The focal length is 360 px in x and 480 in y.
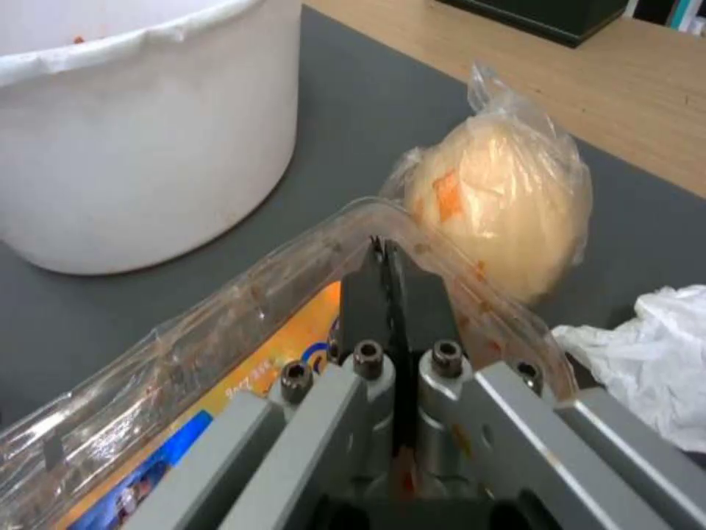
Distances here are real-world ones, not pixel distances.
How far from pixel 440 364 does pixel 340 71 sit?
0.928 feet

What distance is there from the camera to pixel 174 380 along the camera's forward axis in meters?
0.15

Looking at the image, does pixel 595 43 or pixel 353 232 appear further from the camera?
pixel 595 43

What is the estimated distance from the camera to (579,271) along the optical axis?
0.606ft

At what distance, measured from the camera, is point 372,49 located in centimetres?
35.8

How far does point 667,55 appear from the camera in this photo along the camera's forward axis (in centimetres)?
34.1

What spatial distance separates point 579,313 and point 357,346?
5.14 inches

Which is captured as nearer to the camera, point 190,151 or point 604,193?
point 190,151

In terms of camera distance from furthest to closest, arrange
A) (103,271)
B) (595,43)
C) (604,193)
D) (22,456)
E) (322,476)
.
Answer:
(595,43), (604,193), (103,271), (22,456), (322,476)

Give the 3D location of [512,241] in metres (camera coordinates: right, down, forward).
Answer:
(0.062, -0.007, 0.140)

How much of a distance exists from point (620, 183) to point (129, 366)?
11.29 inches

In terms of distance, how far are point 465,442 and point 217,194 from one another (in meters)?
0.15

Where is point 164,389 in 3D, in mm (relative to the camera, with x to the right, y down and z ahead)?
(-80, 40, 151)

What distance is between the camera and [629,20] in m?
0.40

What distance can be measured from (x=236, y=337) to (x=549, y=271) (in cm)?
13.8

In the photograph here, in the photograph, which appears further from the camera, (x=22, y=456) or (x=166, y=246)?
(x=166, y=246)

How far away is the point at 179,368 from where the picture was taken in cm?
15.6

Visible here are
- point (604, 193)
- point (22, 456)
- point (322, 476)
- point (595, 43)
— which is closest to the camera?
point (322, 476)

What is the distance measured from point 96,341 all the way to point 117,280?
2.9cm

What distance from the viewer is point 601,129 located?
0.879 ft

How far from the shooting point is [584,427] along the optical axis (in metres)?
0.07

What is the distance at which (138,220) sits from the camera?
16.3 cm

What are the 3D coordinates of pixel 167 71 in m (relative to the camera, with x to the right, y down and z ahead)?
(-0.071, -0.055, 0.135)
